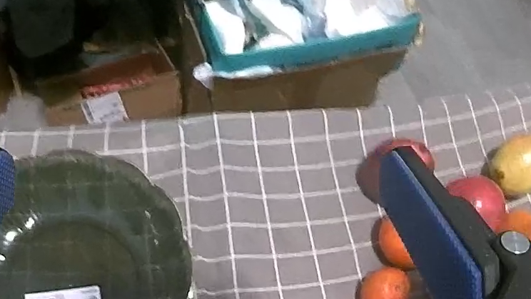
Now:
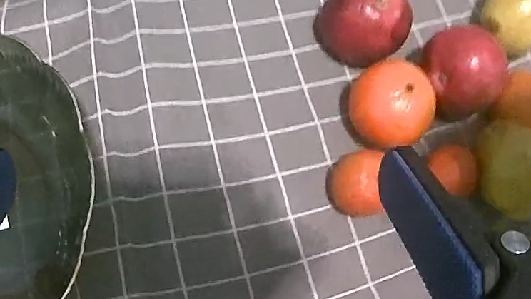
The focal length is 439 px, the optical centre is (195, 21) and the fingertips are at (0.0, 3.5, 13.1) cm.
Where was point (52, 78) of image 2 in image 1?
[159, 197]
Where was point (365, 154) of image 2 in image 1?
[388, 271]
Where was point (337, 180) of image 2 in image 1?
[365, 289]
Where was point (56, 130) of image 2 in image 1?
[154, 236]
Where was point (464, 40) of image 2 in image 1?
[472, 187]
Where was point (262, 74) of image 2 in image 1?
[314, 207]
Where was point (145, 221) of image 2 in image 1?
out of view
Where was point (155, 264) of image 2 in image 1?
out of view
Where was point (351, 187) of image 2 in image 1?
[375, 295]
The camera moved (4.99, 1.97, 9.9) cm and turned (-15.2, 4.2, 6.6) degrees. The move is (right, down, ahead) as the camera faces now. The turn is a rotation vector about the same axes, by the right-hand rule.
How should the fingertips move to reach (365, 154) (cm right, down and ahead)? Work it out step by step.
In image 1: (388, 271)
Lens distortion: too large to triangulate
Depth ≈ 26.9 cm
Right of the camera ≈ 11.4 cm
Down from the camera ≈ 8.9 cm
Offset = (right, down, depth) - fingertips = (11.4, 8.9, 26.9) - (0.0, 3.5, 13.1) = (11.4, 5.4, 13.8) cm
Would closing now pinch that exact spot? no
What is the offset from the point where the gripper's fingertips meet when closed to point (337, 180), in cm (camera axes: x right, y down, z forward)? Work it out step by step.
In image 1: (365, 289)
Lens distortion: too large to triangulate
Depth ≈ 26.7 cm
Right of the camera ≈ 9.4 cm
Down from the camera ≈ 10.5 cm
Offset = (right, down, depth) - fingertips = (9.4, 10.5, 26.7) - (0.0, 3.5, 13.1) = (9.4, 7.0, 13.6) cm
Would closing now pinch that exact spot? no
